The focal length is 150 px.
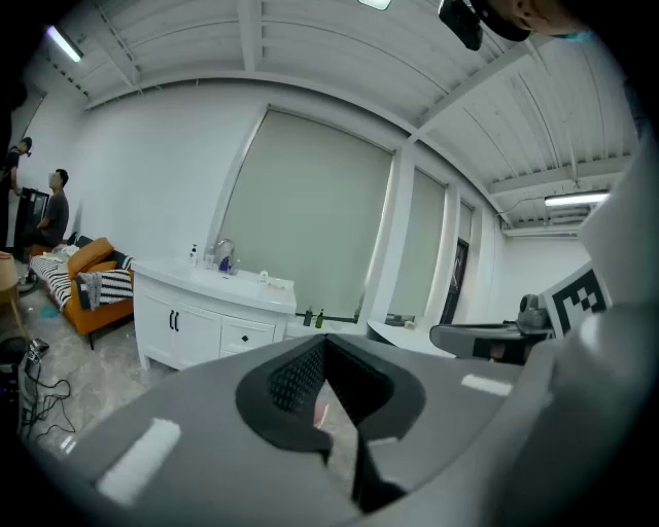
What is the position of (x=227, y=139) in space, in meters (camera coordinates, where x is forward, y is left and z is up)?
(1.006, 0.870, 1.063)

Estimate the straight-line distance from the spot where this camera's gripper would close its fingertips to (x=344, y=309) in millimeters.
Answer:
1535

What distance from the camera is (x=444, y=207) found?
184.6 centimetres

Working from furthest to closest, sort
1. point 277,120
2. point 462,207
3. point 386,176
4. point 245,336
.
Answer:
point 462,207, point 386,176, point 277,120, point 245,336

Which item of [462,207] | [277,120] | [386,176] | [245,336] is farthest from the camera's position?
[462,207]

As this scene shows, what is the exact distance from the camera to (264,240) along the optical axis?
4.308 ft

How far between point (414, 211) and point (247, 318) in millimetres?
1978

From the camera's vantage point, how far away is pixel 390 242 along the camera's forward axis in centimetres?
144.4

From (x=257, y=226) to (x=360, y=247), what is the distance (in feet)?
3.310

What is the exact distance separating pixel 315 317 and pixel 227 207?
1302 mm

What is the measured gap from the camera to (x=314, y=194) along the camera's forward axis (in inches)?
55.30

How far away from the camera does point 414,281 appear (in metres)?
1.743

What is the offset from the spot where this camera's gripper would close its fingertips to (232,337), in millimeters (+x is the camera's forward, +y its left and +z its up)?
(597, 514, -353)

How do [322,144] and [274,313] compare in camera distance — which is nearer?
[274,313]

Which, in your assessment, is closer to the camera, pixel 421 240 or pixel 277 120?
pixel 277 120

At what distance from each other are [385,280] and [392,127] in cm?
176.9

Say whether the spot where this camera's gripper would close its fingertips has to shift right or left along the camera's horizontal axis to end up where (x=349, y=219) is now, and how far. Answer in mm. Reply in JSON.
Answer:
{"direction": "right", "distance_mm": 217}

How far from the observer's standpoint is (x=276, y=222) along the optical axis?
52.43 inches

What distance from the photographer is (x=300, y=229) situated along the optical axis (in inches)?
54.80

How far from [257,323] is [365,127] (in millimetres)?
2035

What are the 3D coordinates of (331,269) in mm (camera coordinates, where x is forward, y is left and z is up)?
(1498, -39, -77)

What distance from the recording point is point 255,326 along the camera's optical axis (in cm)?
73.6

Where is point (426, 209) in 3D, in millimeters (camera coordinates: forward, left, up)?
(1754, -1288, 670)

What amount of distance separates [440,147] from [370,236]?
57.97 inches

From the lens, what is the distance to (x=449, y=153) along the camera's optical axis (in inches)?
55.93

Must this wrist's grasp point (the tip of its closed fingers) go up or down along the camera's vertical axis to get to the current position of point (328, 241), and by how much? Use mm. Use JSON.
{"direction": "up", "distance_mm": 243}
